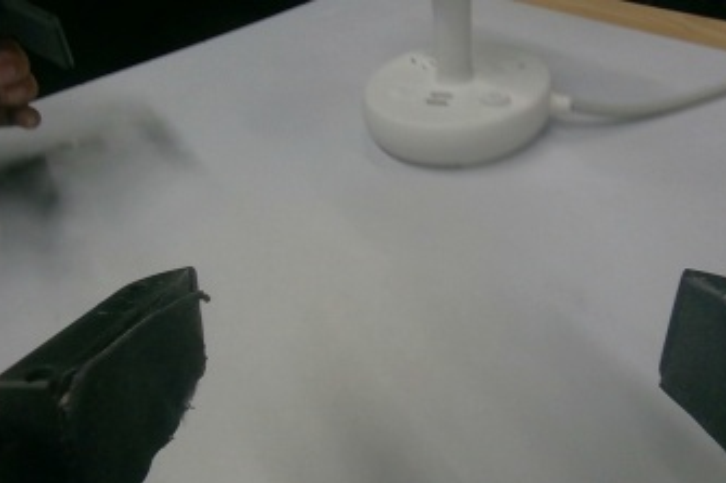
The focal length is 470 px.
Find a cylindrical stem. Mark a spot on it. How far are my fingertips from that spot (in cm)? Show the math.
Where the fingertips would meet: pixel (419, 295), depth ≈ 11.2 cm
Cylindrical stem: pixel (458, 70), depth ≈ 27.7 cm
Forward = object depth - fingertip depth = 27.7 - 11.2 = 16.5 cm
Right of the fingertips ≈ 3.6 cm
Down from the fingertips ≈ -12.1 cm
Total distance = sqrt(forward^2 + right^2 + down^2) = sqrt(16.5^2 + 3.6^2 + (-12.1)^2) = 20.8 cm
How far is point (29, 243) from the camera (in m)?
0.282
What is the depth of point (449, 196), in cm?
25.9
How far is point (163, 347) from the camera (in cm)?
7.3
